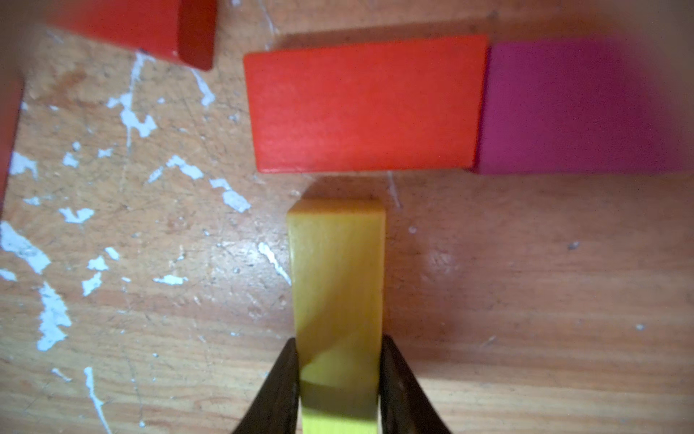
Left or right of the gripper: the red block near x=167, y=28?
left
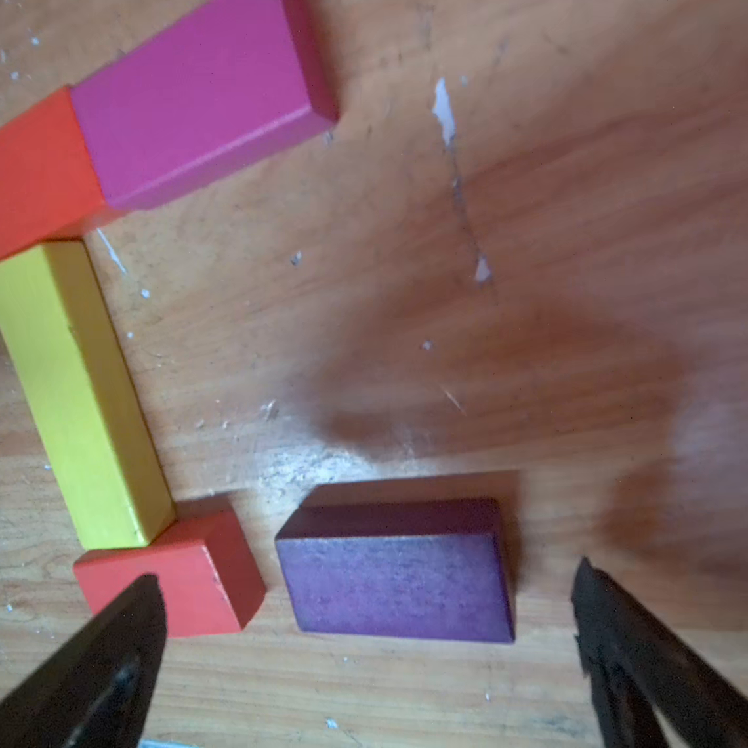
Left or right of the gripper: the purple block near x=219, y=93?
left
